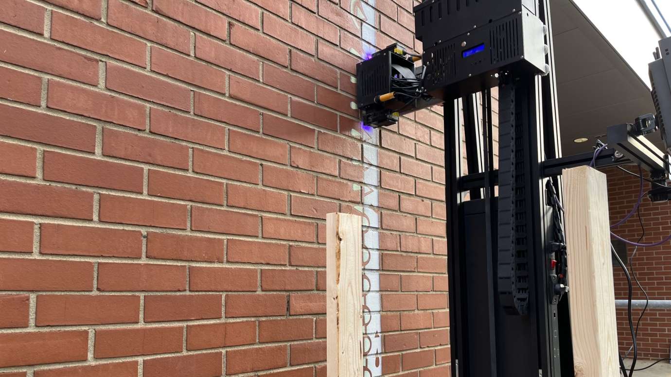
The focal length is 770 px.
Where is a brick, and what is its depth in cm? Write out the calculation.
Location: (86, 309)
Edges: (36, 310), (138, 309)
Apparent size = √((138 - 36)² + (310 - 309)²) = 102 px
Physical size ≈ 19.0 cm
Depth = focal length × physical size / apparent size = 770 × 19.0 / 102 = 143.4 cm
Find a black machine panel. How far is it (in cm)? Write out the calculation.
Location: (485, 55)
Edges: (425, 79), (543, 32)
Apparent size = √((543 - 425)² + (79 - 32)²) = 127 px
Physical size ≈ 28.2 cm
Depth = focal length × physical size / apparent size = 770 × 28.2 / 127 = 171.0 cm
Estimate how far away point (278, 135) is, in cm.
183.6
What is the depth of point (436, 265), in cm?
231.8
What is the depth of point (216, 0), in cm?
174.0
